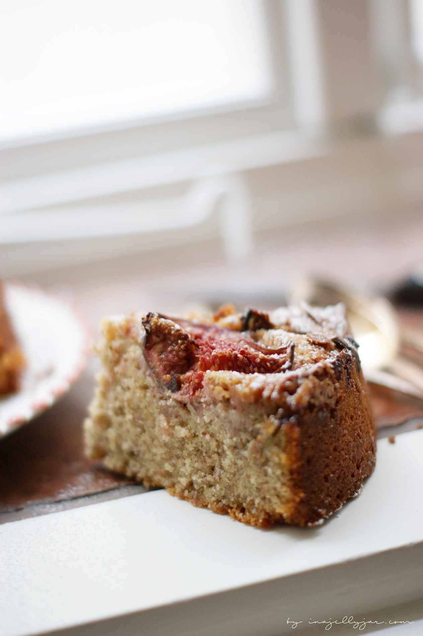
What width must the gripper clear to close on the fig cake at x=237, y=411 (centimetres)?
Roughly 7.2 centimetres
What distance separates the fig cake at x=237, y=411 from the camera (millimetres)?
Roughly 302 millimetres
